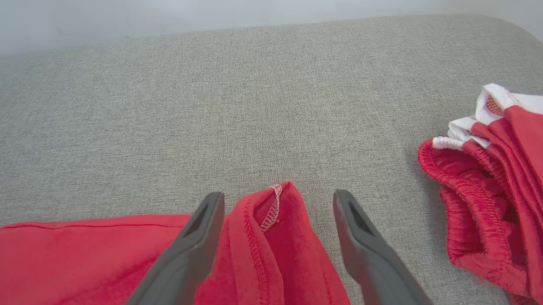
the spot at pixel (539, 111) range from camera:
151 mm.
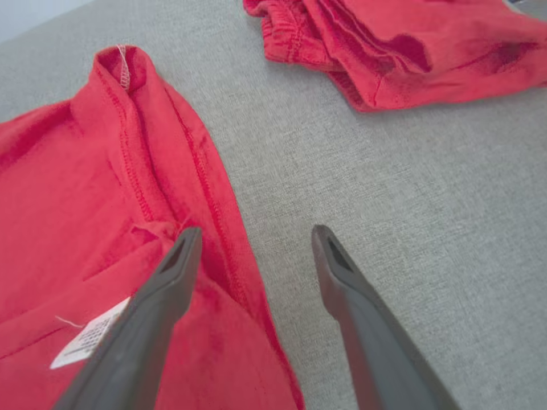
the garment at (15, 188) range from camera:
186 mm.
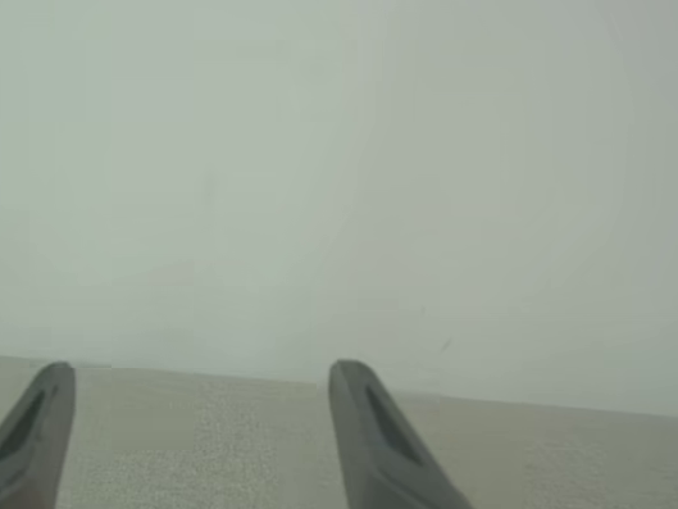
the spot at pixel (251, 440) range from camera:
391 mm.
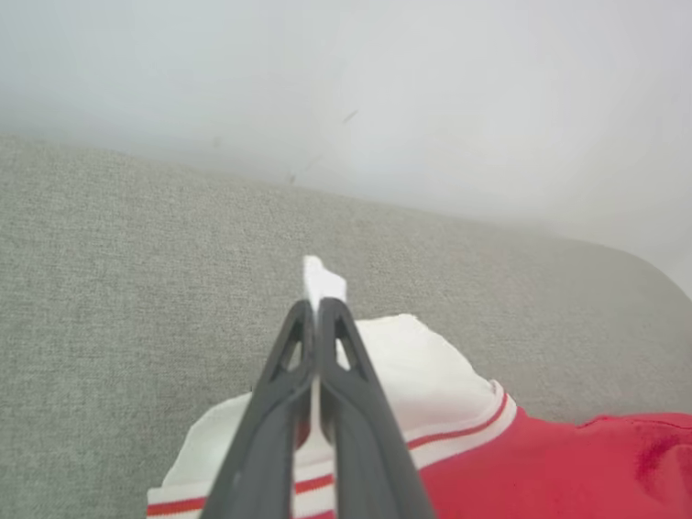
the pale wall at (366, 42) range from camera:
433 mm.
